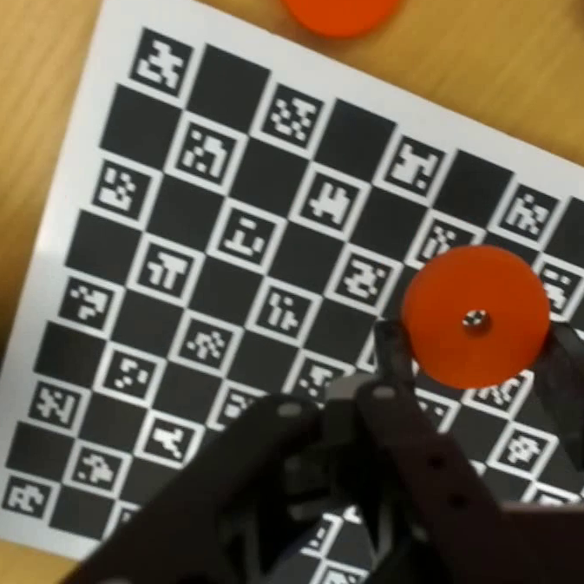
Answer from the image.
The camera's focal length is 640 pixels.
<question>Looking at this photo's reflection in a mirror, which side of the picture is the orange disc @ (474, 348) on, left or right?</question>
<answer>left</answer>
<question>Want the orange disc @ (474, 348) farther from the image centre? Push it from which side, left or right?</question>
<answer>left</answer>
